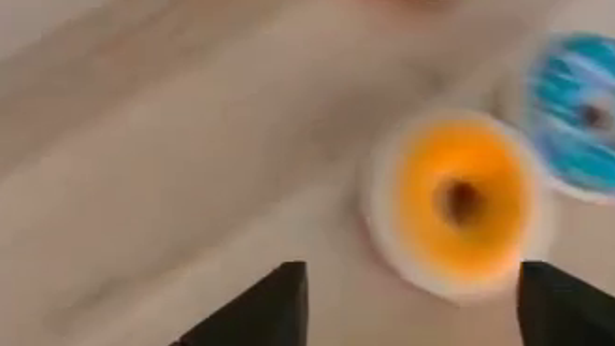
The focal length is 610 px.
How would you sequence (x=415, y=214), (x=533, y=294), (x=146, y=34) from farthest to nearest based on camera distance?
(x=146, y=34) → (x=415, y=214) → (x=533, y=294)

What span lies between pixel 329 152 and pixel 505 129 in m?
0.048

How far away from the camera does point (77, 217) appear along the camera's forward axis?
6.20 inches

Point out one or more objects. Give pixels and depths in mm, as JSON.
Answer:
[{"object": "blue sprinkled mini", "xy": [600, 115], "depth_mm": 164}]

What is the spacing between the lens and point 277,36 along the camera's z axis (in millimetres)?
175

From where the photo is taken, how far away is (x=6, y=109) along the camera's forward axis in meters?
0.161

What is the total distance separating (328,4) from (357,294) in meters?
0.083

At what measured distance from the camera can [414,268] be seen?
14.7 cm

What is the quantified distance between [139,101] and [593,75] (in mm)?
124

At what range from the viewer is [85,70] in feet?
0.544

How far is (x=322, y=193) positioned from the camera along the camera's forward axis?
6.53 inches

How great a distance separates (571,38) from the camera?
0.173m

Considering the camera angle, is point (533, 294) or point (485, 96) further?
point (485, 96)

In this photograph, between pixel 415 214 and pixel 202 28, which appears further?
pixel 202 28

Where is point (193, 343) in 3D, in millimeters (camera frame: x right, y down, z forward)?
(-14, 21, 76)

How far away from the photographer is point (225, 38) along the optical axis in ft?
0.567

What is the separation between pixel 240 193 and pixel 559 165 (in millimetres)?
86

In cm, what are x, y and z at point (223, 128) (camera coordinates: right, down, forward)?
(-2.2, -1.2, 16.7)
